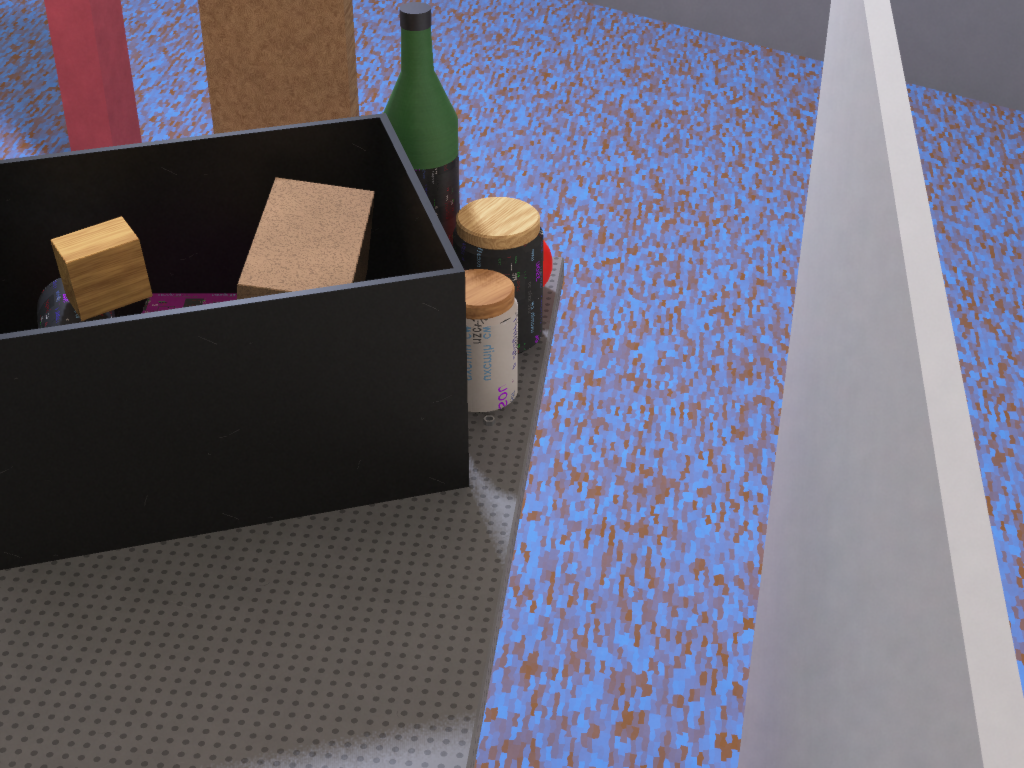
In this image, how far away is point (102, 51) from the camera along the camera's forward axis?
3577mm

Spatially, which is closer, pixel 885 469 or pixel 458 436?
pixel 885 469

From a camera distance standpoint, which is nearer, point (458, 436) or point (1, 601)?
point (1, 601)

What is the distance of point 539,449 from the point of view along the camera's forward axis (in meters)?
2.937

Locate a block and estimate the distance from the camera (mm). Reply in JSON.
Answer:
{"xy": [102, 268], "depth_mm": 1307}

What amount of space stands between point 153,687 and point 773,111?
10.546ft

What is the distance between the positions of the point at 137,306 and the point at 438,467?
371mm

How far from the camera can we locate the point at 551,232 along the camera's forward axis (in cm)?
359.7

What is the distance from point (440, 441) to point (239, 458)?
0.559ft

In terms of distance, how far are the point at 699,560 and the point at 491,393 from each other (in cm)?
130.8

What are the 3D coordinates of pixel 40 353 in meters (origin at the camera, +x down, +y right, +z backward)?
(-0.023, -0.356, -1.194)

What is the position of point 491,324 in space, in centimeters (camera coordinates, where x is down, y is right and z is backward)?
(-5.3, -1.8, -141.2)

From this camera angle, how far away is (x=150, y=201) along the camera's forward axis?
1.469 metres

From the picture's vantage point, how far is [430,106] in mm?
1526

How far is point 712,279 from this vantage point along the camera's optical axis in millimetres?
3430

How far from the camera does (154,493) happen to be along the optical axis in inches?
51.00

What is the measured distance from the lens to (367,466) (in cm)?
134.1
